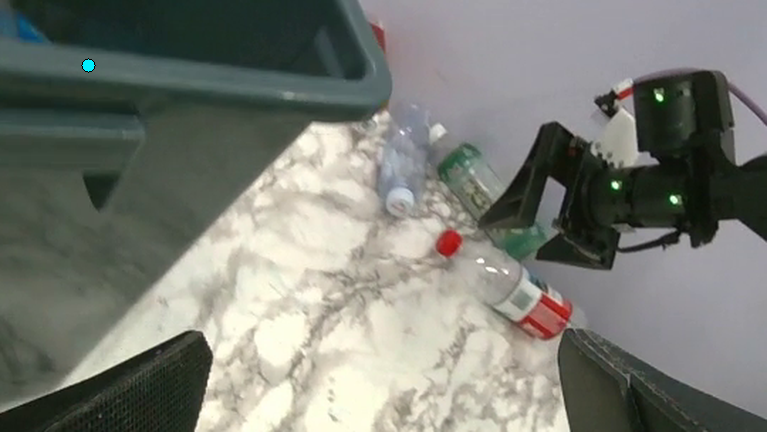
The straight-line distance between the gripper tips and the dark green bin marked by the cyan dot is 9.4 cm.
